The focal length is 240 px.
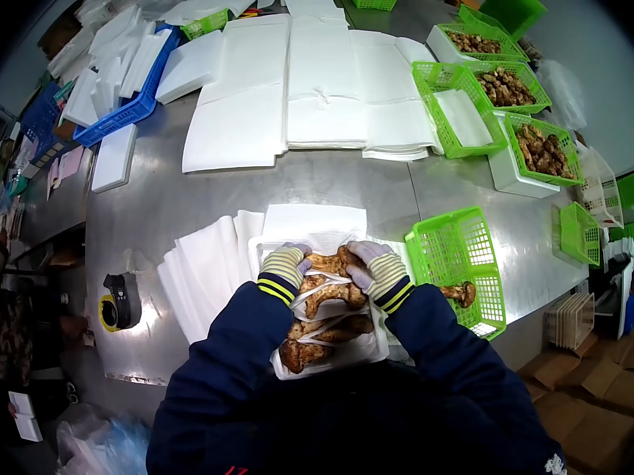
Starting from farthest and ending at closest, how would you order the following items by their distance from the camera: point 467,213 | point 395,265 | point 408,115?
point 408,115
point 467,213
point 395,265

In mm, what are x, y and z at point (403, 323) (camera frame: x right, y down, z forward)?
(134, 133, 344)

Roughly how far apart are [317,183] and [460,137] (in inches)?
19.49

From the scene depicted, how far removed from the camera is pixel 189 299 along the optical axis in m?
0.502

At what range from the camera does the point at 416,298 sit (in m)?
0.355

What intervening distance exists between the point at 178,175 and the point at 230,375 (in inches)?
21.75

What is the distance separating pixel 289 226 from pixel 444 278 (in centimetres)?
42.5

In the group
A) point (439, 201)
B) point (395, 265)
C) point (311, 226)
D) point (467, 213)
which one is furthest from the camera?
point (439, 201)

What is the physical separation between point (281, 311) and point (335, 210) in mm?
237

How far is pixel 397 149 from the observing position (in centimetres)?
60.1

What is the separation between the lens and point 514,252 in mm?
598

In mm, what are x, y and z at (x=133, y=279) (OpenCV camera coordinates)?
(-524, 109, 541)

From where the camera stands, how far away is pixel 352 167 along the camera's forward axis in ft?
2.015

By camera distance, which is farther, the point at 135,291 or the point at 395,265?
the point at 135,291

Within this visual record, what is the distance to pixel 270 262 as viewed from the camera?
38.8 centimetres

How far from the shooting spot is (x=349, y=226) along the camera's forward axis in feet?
1.536

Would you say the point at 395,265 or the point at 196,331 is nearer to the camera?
the point at 395,265

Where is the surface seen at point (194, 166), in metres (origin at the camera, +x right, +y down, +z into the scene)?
(-0.333, -0.198, 0.586)

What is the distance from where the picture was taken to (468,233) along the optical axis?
59.6 centimetres

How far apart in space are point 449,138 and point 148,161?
2.959ft

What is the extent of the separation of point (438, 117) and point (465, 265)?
1.417ft

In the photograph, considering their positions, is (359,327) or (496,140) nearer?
(359,327)

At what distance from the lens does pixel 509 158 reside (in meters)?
0.603
